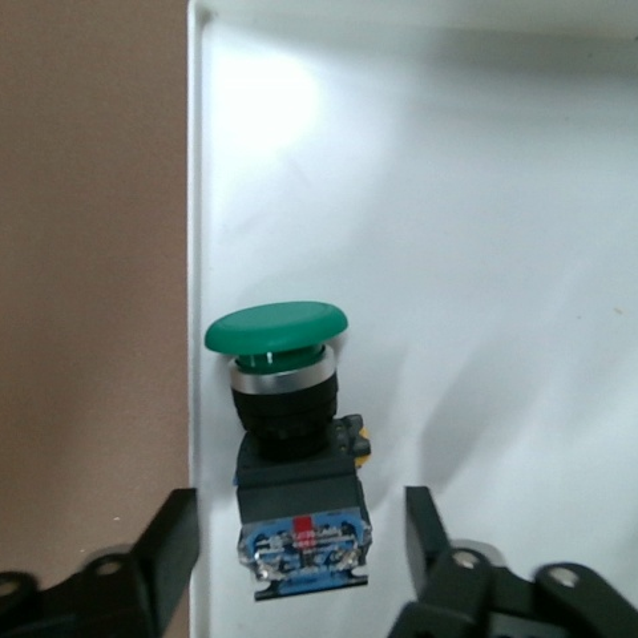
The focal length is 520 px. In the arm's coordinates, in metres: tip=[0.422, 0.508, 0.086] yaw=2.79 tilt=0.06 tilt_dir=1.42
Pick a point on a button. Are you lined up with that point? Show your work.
Button: pixel (293, 440)
Going straight down, the gripper lands at: (300, 508)
Gap right in the picture ≈ -0.001 m
Gap up in the picture ≈ 0.023 m
Picture right, in the arm's axes = (cos(yaw), sin(yaw)) = (cos(2.79), sin(2.79)) = (-0.939, 0.344)
Picture up, in the arm's axes = (-sin(yaw), cos(yaw)) = (-0.344, -0.939)
Move = gap right * picture right + gap up * picture up = -0.001 * (-0.939, 0.344) + 0.023 * (-0.344, -0.939) = (-0.007, -0.022) m
Target = tip + move = (0.422, 0.508) + (-0.007, -0.022) = (0.415, 0.486) m
Distance to move = sqrt((-0.007)^2 + (-0.022)^2) = 0.023 m
Lined up (within 0.02 m)? 0.023 >= 0.02, so no
